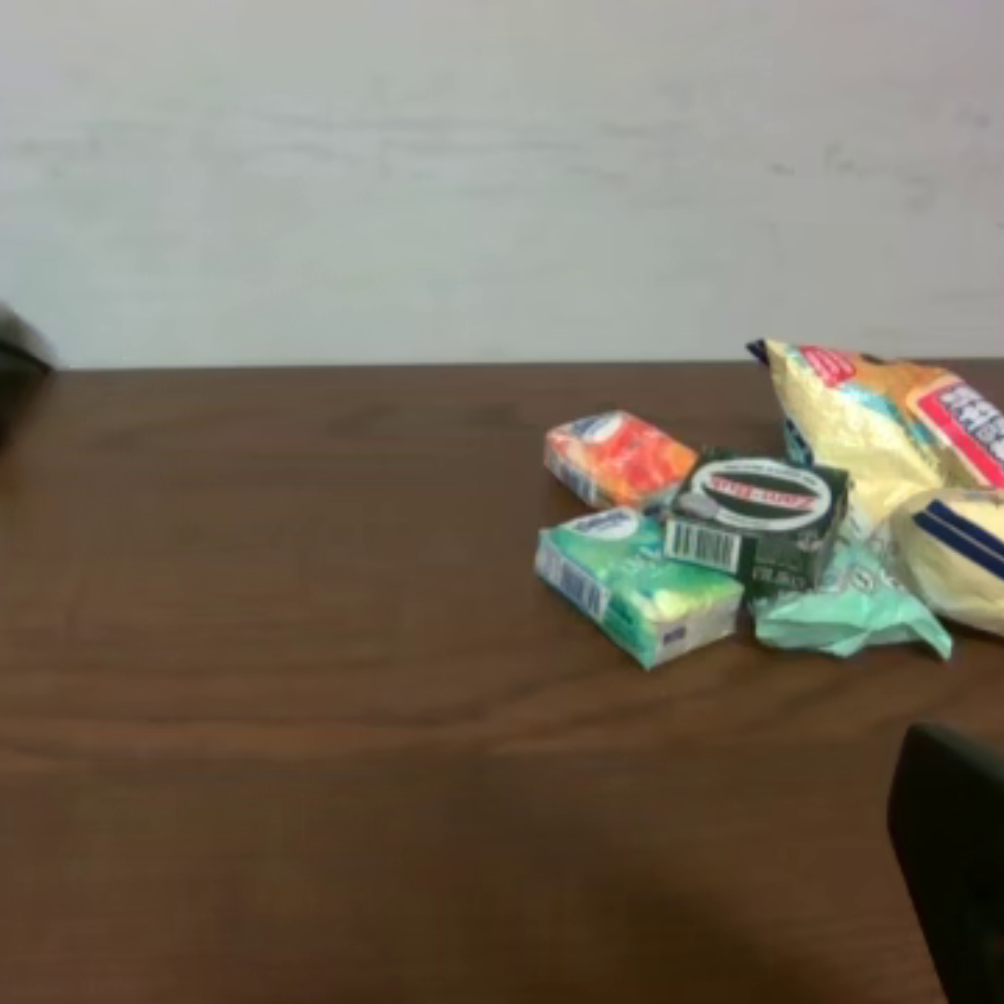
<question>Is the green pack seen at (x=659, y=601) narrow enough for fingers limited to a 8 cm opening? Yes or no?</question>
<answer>Yes</answer>
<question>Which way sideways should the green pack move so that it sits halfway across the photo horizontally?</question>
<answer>left</answer>
